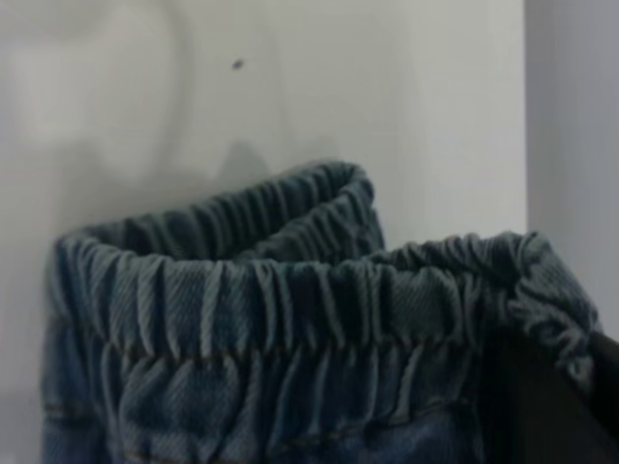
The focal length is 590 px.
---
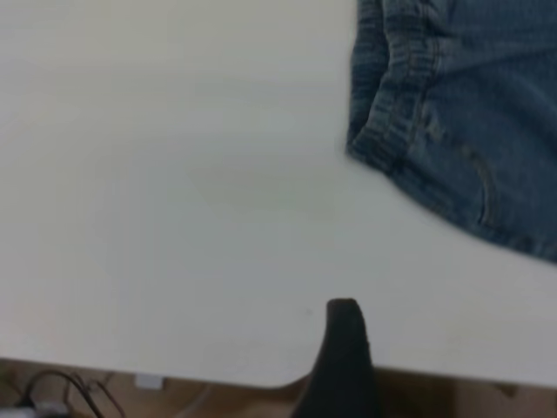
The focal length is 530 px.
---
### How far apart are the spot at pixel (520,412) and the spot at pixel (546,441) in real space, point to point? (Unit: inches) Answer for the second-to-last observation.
Straight line: 0.3 in.

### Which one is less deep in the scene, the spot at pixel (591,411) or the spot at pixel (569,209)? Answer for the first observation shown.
That's the spot at pixel (591,411).

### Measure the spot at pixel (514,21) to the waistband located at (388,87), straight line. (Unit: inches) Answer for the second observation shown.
Roughly 4.9 in.

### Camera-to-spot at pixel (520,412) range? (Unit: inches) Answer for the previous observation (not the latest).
It's about 3.7 in away.

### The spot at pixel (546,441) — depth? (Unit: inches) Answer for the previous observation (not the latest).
I'd estimate 3.4 in.

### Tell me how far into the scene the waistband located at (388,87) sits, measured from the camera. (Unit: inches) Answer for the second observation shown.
17.8 in, roughly.

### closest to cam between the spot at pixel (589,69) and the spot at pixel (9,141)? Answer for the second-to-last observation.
The spot at pixel (9,141), it seems.

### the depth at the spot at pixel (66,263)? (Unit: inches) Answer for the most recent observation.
The spot at pixel (66,263) sits about 17.4 in away.

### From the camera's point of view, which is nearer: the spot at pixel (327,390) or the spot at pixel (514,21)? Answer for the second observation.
The spot at pixel (327,390) is closer to the camera.

